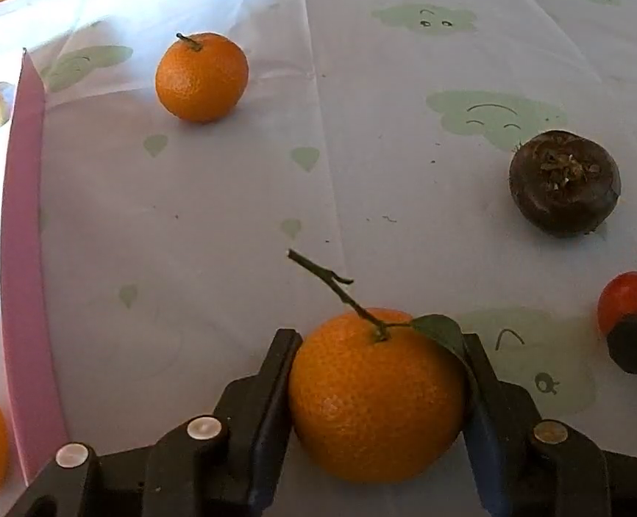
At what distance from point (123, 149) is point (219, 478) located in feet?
0.49

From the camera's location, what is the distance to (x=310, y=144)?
0.18 m

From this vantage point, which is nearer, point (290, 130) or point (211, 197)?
point (211, 197)

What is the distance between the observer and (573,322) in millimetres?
130

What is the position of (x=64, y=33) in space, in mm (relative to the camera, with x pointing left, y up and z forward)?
(182, 149, 249)

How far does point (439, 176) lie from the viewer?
167mm

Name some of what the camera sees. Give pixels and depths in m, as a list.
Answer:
- pink-walled tray (22, 270): 0.122 m
- dark brown fruit (566, 181): 0.136 m
- tomato (630, 298): 0.113 m
- loose tangerine (201, 76): 0.162 m

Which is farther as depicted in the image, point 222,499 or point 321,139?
point 321,139

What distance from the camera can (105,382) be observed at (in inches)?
4.80

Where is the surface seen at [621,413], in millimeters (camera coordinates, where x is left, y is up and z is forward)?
(-92, -51, 111)

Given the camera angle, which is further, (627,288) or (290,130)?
(290,130)

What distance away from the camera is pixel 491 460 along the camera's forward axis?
74mm

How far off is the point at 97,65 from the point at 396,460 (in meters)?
0.24

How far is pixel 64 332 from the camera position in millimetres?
131

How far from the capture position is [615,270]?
141mm

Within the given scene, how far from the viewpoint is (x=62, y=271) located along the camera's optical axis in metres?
0.14

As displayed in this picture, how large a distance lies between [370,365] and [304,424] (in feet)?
0.06

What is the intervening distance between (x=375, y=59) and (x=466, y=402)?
0.593ft
